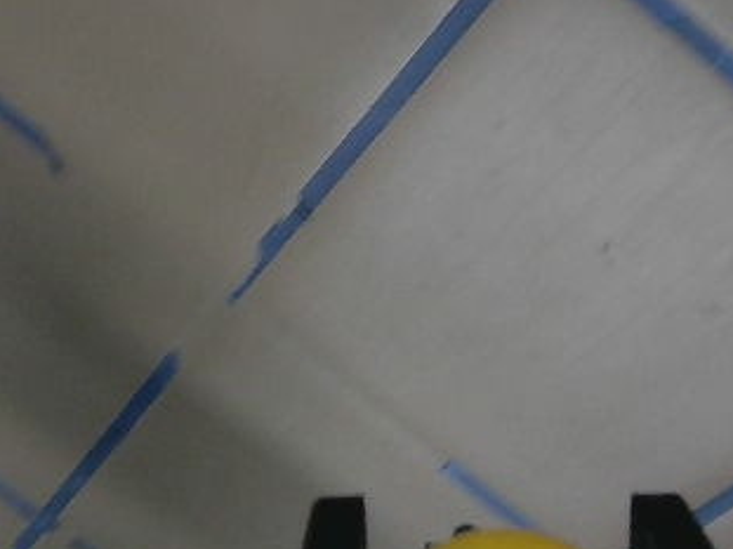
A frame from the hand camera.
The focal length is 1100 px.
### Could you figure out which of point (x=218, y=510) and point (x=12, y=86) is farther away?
point (x=218, y=510)

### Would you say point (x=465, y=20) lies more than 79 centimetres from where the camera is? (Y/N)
N

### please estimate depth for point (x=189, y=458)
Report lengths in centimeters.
62.3 centimetres

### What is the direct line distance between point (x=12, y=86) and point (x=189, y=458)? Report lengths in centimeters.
22.8 centimetres

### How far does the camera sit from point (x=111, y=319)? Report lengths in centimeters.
58.2 centimetres

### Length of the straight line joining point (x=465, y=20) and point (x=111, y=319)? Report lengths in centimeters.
26.3 centimetres

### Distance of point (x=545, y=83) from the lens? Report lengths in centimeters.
43.0 centimetres

